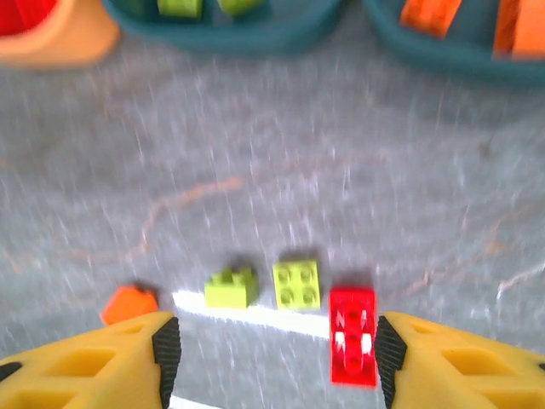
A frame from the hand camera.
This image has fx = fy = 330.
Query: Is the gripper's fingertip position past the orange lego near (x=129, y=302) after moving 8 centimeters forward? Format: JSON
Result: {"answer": false}
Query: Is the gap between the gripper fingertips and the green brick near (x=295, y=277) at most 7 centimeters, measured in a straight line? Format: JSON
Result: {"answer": false}
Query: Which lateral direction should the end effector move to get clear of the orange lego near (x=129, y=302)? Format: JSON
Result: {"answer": "right"}
